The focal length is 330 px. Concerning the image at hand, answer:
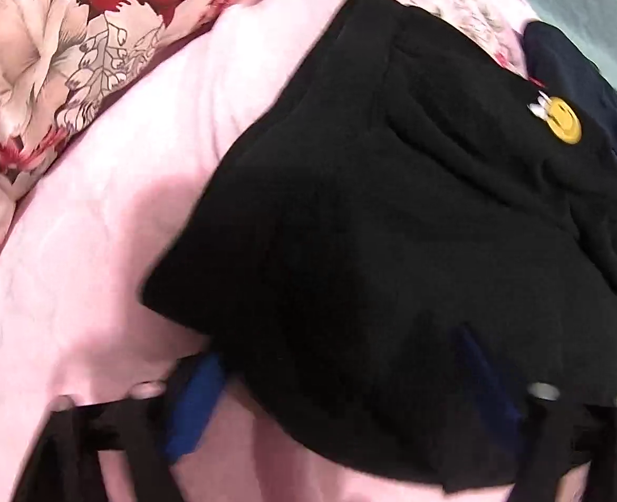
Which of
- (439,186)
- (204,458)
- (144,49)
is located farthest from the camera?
(439,186)

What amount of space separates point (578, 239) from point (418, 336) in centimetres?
18.9

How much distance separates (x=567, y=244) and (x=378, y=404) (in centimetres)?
19.3

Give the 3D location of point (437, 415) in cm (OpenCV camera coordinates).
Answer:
(5.3, 7.0, 11.7)

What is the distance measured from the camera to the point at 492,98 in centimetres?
18.1

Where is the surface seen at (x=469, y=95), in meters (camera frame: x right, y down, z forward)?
(0.101, -0.100, 0.173)

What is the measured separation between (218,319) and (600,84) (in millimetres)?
470

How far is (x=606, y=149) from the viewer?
0.192 m

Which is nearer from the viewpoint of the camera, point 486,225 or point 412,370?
point 412,370

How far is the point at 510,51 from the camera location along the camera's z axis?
0.848 ft

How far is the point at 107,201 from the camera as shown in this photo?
116 millimetres

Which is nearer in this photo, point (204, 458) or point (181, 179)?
point (204, 458)

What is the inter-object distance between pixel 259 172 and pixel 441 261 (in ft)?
0.304

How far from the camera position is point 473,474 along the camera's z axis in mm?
112

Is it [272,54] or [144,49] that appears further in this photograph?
[272,54]

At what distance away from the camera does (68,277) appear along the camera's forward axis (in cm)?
10.1

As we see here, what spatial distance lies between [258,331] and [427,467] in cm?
9.3

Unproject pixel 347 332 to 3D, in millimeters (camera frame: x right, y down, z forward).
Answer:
(15, 31, 122)

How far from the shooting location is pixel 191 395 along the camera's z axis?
7.8 centimetres

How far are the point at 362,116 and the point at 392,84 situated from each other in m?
0.033

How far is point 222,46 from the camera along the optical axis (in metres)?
0.156

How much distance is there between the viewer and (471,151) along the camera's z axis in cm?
17.0

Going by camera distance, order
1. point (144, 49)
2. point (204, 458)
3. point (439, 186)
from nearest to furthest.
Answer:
point (204, 458) < point (144, 49) < point (439, 186)
